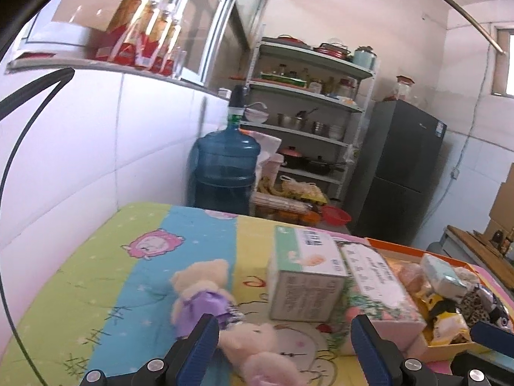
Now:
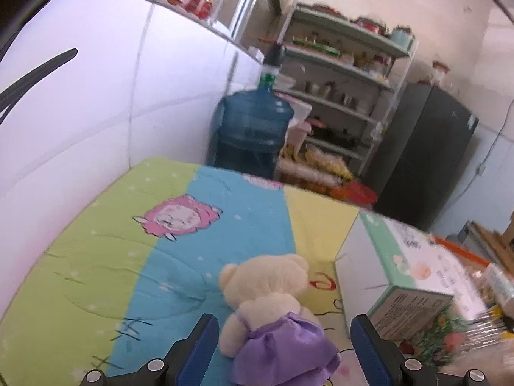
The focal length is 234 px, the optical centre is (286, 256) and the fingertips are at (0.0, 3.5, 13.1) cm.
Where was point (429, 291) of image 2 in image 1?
[316, 273]
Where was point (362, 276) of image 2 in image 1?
[272, 271]
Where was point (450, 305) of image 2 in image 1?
[351, 286]
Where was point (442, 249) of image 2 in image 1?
[361, 246]
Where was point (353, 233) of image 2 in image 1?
[271, 242]
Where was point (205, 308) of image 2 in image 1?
[167, 300]
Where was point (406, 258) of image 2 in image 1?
[301, 252]
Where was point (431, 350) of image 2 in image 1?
[340, 325]
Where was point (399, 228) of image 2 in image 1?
[307, 233]
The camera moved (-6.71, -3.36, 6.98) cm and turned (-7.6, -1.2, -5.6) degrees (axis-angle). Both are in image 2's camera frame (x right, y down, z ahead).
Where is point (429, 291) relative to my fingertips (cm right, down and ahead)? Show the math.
In image 1: (316, 273)
Lens distortion: too large to triangulate
Estimated depth ≈ 13.8 cm
Right of the camera ≈ 9.8 cm
Down from the camera ≈ 2.4 cm
Offset = (right, down, depth) - fingertips = (9.8, 2.4, 13.8) - (0.0, 3.5, 13.1) = (9.8, -1.1, 0.7) cm
Is that point where the fingertips would close? no
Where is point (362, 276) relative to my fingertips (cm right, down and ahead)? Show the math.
In image 1: (272, 271)
Lens distortion: small
With the camera's turn undone = (272, 271) rotated by (7.6, 1.2, 5.6) degrees = (277, 239)
Shift in x = 277 - 362 = -85 px
Pixels from centre = 277 - 286 = -9 px
Depth = (focal length × move right - pixels from centre × move ahead) / shift = (234 × (-6.71) - (-9) × 6.98) / (-85) = (-1570.14 - (-62.82)) / (-85) = -1507.32 / (-85) = 17.7 cm
Right of the camera ≈ 6.0 cm
Down from the camera ≈ 1.6 cm
Offset = (right, down, depth) - fingertips = (6.0, 1.6, 17.7) - (0.0, 3.5, 13.1) = (6.0, -1.9, 4.6) cm
Is that point where the fingertips would close? no
